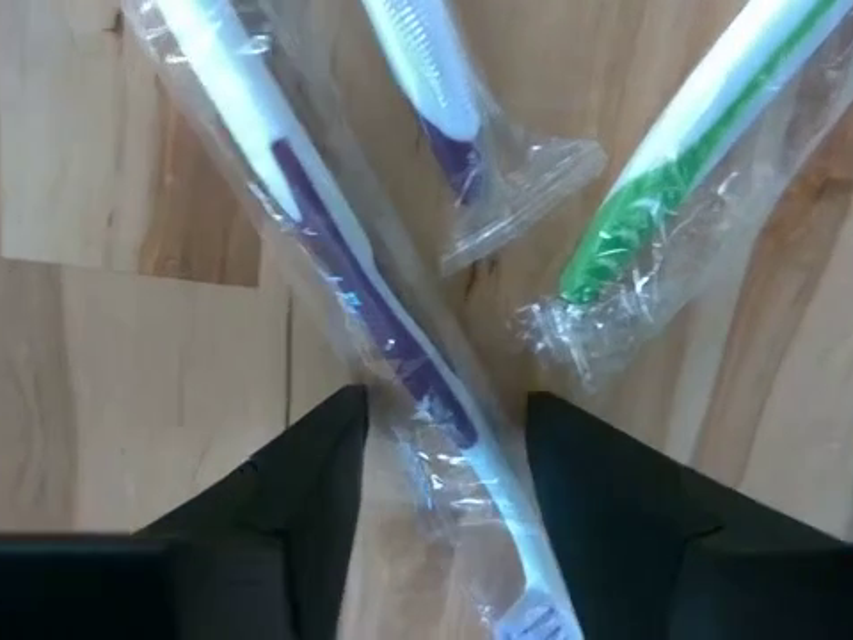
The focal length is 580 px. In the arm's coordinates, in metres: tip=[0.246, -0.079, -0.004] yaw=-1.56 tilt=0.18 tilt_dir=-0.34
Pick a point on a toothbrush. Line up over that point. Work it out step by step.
Toothbrush: at (773, 36)
Where the gripper would land: (442, 425)
Gap right in the image: about 0.044 m
Gap up in the image: about 0.065 m
Image right, in the arm's axes = (cos(yaw), sin(yaw)) = (cos(-1.56), sin(-1.56)) = (0.011, -1.000)
Image up, in the arm's axes = (-sin(yaw), cos(yaw)) = (1.000, 0.011)
Move = gap right * image right + gap up * image up = 0.044 * (0.011, -1.000) + 0.065 * (1.000, 0.011) = (0.065, -0.043) m
Goal = tip + move = (0.246, -0.079) + (0.065, -0.043) = (0.311, -0.122) m
Length of the move = sqrt(0.065^2 + (-0.043)^2) = 0.078 m
Lined up before the move (within 0.02 m)? 0.078 >= 0.02, so no
